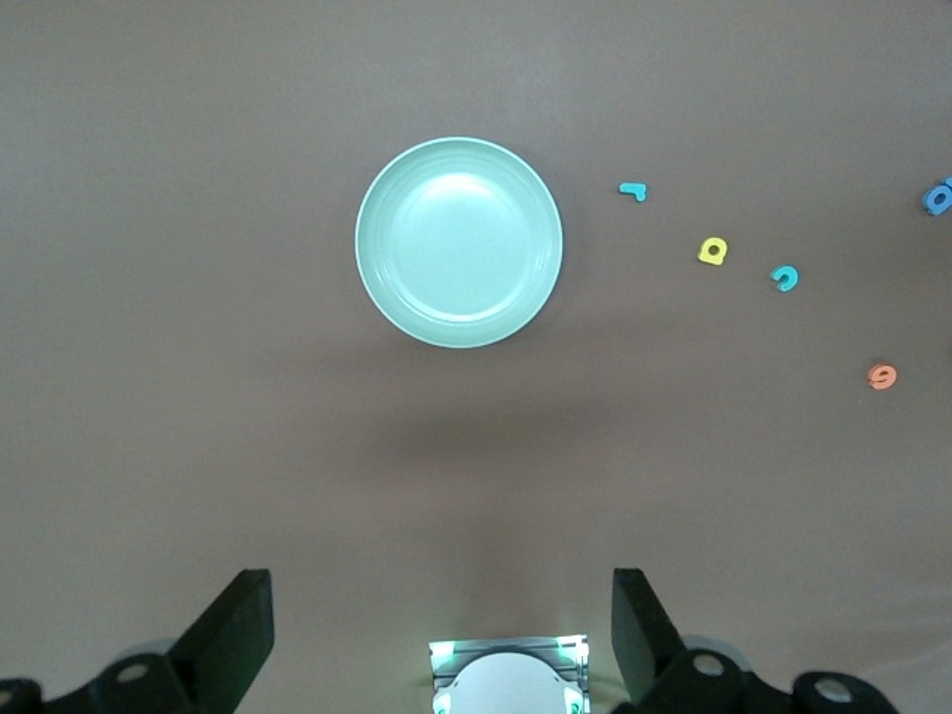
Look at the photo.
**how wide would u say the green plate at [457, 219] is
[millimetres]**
195 mm.

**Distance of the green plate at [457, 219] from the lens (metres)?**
0.558 m.

